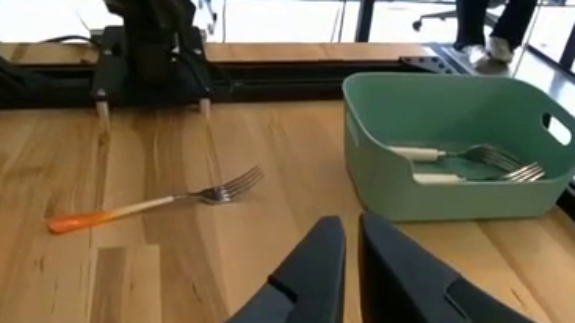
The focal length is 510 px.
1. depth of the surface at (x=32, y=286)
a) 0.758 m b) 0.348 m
b) 0.348 m
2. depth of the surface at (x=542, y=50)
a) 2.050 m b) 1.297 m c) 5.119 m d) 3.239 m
d) 3.239 m
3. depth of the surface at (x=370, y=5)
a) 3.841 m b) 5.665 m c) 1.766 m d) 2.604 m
d) 2.604 m
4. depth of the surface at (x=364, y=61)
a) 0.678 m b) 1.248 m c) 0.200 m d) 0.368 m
a) 0.678 m
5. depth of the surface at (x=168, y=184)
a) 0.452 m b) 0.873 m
a) 0.452 m
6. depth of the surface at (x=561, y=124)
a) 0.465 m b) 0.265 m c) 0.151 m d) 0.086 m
a) 0.465 m
